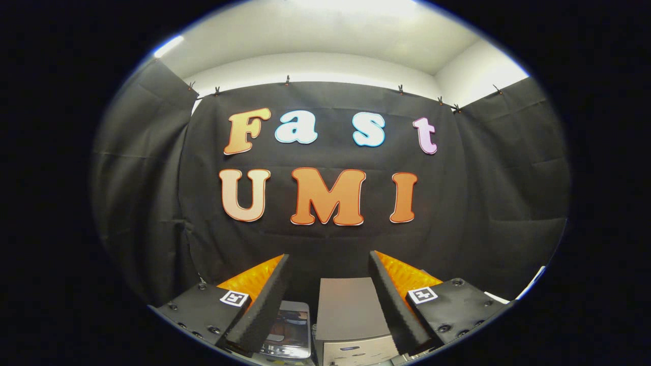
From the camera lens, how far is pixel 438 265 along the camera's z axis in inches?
32.38

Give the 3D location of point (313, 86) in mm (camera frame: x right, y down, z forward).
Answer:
(-112, -741, 880)

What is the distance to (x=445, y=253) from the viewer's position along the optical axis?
82.9 centimetres

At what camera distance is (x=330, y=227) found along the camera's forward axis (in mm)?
823

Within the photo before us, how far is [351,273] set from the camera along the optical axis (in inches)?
31.84

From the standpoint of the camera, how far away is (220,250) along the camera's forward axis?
789mm

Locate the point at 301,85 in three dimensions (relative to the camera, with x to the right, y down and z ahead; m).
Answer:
(-0.191, -0.756, 0.876)

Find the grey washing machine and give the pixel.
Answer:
[351, 325]

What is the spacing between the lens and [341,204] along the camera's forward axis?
0.828 meters

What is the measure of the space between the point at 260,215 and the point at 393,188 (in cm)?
73.7

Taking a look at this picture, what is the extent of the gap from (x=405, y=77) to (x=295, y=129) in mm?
1201

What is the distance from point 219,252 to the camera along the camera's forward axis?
30.99 inches

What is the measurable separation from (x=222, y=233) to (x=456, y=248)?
160.2 centimetres

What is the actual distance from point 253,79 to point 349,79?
0.809 m

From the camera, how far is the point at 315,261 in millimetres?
808
